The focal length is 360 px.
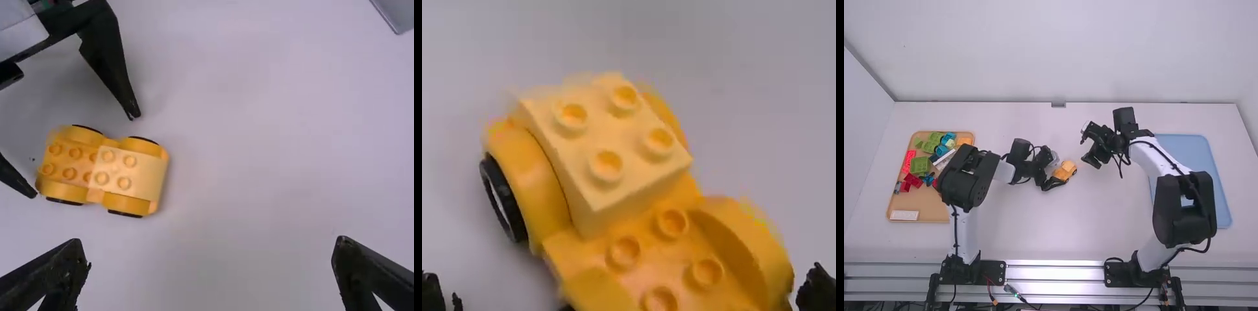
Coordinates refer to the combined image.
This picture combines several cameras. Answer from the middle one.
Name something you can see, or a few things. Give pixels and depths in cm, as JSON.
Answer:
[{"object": "paler yellow block", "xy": [602, 154], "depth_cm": 9.1}]

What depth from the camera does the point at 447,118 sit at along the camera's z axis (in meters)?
0.130

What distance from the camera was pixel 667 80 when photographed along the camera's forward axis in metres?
0.169

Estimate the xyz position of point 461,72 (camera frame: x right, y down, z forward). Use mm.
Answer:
(-68, -33, 143)

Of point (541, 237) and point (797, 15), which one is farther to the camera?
point (797, 15)

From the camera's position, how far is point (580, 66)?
161 millimetres

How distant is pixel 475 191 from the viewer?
118 millimetres

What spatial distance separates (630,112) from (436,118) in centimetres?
7.6

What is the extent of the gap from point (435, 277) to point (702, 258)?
0.227 ft

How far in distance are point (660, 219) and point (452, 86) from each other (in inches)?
3.83

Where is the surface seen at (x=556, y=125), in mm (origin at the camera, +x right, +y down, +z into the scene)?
(-19, -8, 93)

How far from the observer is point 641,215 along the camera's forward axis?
0.337 ft

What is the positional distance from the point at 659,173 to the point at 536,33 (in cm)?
10.7

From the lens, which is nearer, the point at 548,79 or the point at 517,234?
the point at 517,234

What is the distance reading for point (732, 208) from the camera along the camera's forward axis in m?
0.101

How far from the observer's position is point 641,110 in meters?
0.103

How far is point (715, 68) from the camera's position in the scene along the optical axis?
18.2 cm

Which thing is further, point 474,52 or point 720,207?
point 474,52
